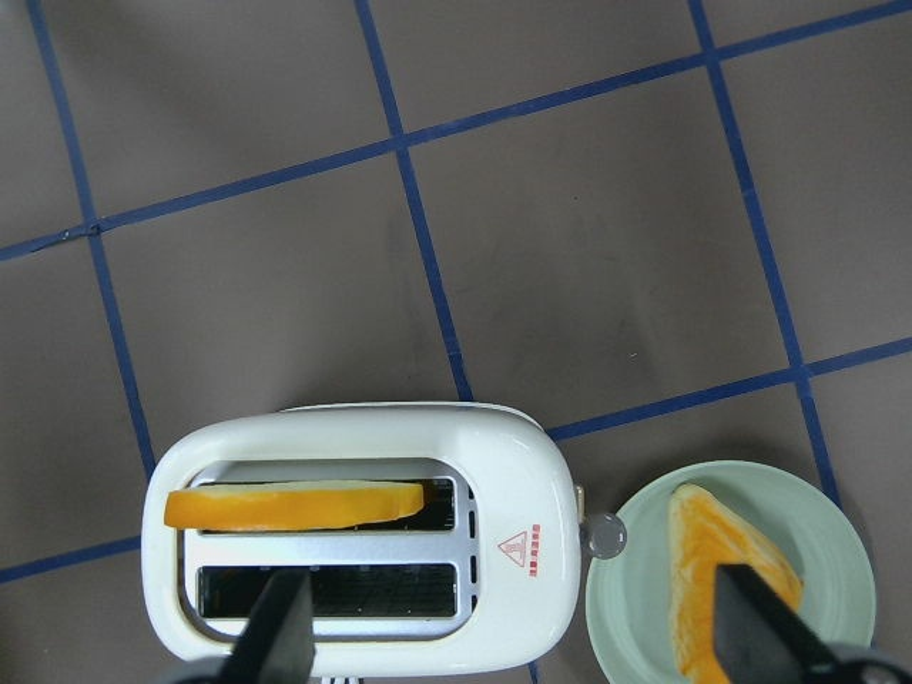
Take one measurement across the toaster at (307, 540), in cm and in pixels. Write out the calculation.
Actual span ≈ 22.0 cm
Edge pixels: (141, 540), (579, 540)
Span in pixels = 579 − 141 = 438 px
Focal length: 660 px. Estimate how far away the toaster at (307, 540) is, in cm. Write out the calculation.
Depth = focal length × actual span ÷ span in pixels = 660 × 22.0 ÷ 438 = 33.2 cm
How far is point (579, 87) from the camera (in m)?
0.488
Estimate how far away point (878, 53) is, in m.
0.478
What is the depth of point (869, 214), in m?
0.478
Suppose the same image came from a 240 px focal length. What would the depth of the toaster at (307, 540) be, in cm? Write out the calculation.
Depth = focal length × actual span ÷ span in pixels = 240 × 22.0 ÷ 438 = 12.1 cm
